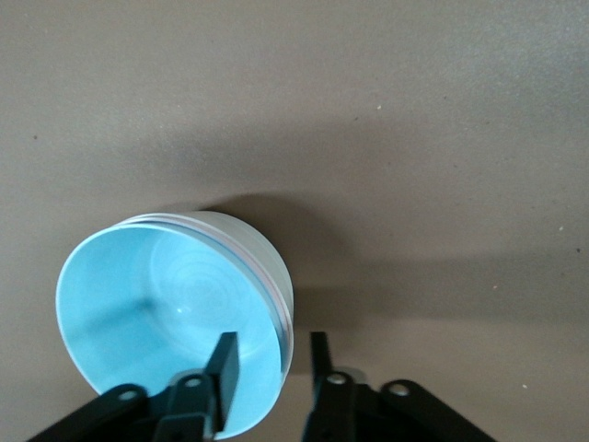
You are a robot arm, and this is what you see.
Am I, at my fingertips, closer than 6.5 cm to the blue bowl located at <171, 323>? no
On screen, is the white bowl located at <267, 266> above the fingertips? Yes.
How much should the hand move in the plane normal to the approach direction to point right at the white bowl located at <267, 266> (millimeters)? Left by 3 mm / up by 38 mm.
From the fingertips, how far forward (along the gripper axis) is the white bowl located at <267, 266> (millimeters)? Approximately 8 mm.
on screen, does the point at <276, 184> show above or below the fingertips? Above.
